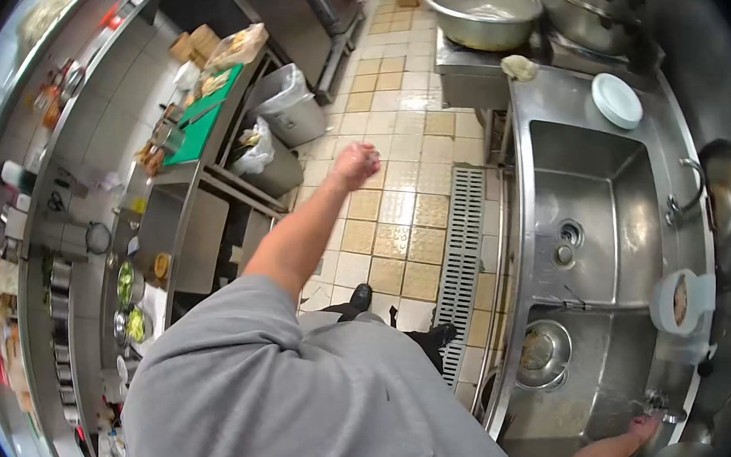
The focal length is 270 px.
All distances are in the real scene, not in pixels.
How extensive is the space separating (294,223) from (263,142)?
1.292 m

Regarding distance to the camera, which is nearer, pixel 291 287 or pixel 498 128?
pixel 291 287

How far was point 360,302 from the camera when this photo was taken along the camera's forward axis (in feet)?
5.373

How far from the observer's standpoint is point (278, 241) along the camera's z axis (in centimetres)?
37.7

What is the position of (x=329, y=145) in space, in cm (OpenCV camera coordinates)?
(-29.0, -66.4, 211.0)

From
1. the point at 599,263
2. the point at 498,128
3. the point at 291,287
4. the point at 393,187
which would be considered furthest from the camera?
the point at 393,187

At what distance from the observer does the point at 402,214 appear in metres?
1.724

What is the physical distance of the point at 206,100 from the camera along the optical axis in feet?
4.131

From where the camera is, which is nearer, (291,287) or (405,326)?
(291,287)

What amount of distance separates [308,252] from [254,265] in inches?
3.21

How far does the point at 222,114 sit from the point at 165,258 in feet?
3.050

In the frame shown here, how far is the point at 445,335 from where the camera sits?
4.661 feet

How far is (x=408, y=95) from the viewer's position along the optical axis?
6.632ft

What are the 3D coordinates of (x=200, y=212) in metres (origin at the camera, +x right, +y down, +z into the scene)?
(-0.818, -0.087, 1.183)

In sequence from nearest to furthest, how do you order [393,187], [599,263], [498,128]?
[599,263] < [498,128] < [393,187]

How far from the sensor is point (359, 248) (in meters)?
1.737

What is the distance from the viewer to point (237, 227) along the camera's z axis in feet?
5.184

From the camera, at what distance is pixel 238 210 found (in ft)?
5.031

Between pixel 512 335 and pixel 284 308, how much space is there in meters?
0.538

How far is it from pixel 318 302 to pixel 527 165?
1.466m

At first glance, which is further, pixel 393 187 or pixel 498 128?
pixel 393 187

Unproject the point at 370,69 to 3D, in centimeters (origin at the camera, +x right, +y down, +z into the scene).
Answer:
(4.4, -150.7, 228.2)

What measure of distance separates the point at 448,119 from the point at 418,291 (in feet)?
4.079
